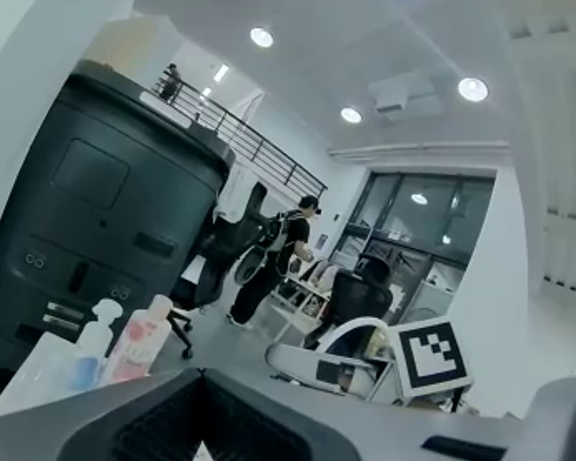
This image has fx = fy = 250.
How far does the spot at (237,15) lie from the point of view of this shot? 14.2 ft.
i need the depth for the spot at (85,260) 1.5 ft.
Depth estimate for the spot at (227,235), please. 4.5 ft.
